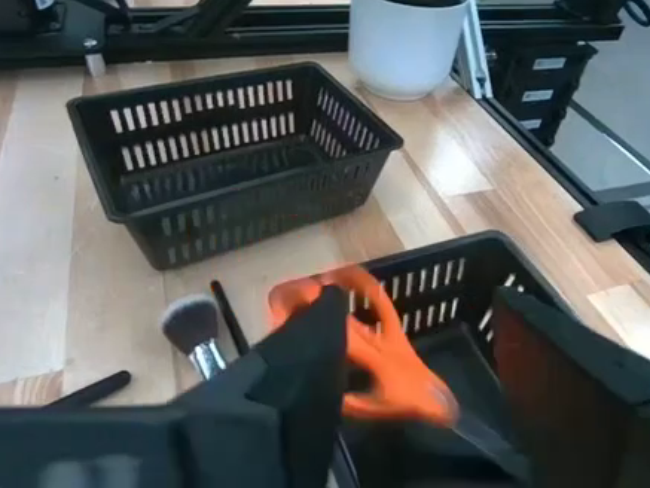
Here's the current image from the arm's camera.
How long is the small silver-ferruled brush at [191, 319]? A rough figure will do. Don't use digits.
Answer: three centimetres
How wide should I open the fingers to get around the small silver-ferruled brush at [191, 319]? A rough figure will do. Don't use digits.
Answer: two centimetres
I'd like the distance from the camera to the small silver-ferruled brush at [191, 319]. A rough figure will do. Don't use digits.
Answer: twenty-two centimetres
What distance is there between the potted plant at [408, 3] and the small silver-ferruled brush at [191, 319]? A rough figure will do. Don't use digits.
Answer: twenty-nine centimetres
